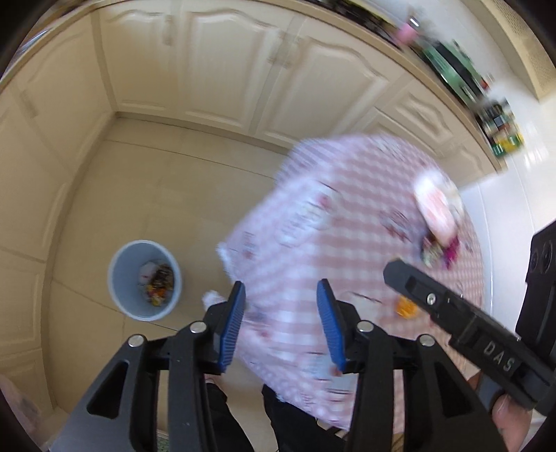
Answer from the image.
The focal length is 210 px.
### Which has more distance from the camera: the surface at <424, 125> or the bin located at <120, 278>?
The surface at <424, 125>, it's more distant.

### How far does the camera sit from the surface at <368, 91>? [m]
Estimated at 0.612m.

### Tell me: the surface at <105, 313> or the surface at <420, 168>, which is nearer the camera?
The surface at <420, 168> is the nearer one.

